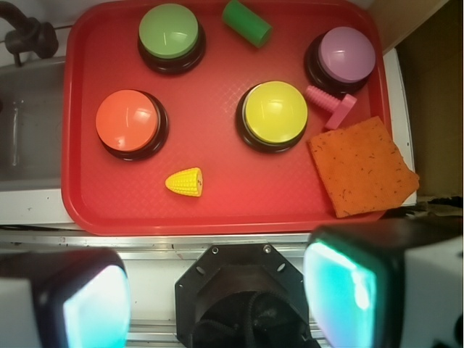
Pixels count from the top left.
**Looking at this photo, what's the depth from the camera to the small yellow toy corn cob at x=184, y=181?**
About 10.8 inches

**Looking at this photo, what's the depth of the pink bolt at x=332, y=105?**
About 11.9 inches

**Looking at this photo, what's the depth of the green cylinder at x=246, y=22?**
About 11.8 inches

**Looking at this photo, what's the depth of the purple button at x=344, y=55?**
About 11.6 inches

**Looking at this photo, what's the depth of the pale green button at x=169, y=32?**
About 11.1 inches

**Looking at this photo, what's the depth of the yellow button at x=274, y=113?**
About 11.0 inches

